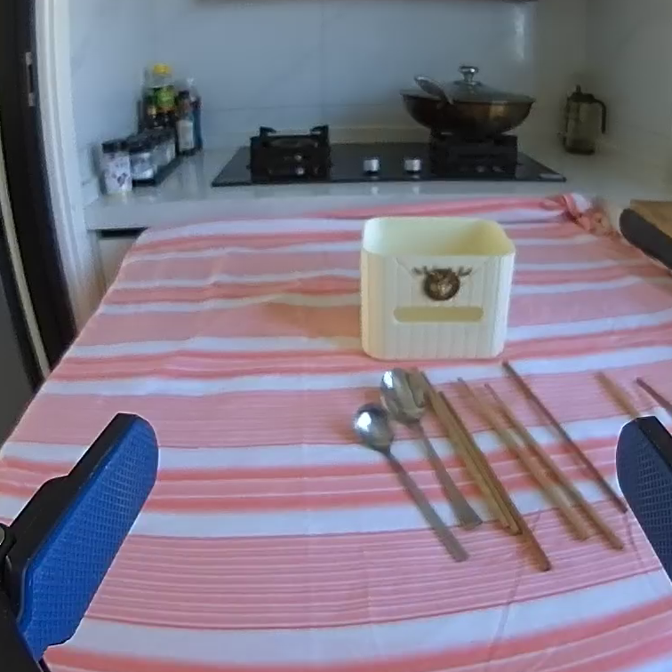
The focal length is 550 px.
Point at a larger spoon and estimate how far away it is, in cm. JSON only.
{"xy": [371, 423], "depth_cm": 46.8}
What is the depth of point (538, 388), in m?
0.546
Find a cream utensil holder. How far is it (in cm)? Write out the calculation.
Position in the image: (435, 279)
Edge pixels: (361, 289), (509, 289)
Size in pixels = 509 - 361 = 148 px
Actual size: about 15.6 cm
Depth = focal length * actual size / size in pixels = 550 * 15.6 / 148 = 58.0 cm
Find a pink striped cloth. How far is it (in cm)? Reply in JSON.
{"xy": [277, 584], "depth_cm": 32.2}
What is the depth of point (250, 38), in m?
1.406
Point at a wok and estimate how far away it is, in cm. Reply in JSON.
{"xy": [475, 110], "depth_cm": 115.3}
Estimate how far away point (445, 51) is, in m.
1.476
